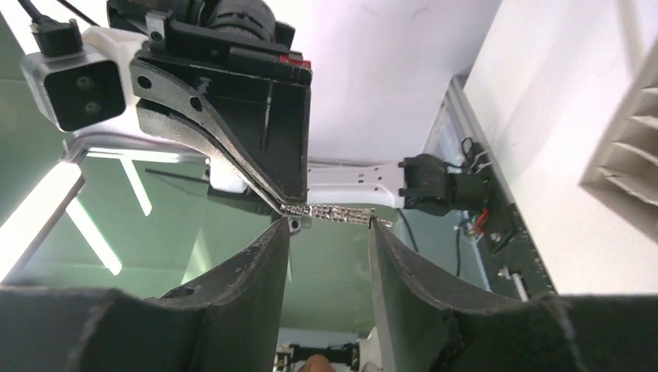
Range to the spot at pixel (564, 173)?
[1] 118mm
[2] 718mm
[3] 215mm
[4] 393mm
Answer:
4
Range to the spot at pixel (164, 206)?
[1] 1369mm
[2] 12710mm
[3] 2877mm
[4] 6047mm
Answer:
1
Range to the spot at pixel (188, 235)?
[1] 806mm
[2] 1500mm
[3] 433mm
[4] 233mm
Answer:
2
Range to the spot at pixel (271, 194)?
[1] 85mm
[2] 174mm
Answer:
2
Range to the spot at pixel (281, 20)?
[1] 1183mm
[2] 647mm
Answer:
2
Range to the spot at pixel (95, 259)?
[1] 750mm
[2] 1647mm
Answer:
2
